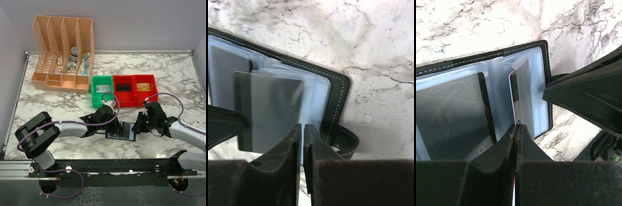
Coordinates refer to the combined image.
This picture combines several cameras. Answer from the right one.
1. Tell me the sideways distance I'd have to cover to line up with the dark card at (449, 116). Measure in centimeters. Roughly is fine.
5 cm left.
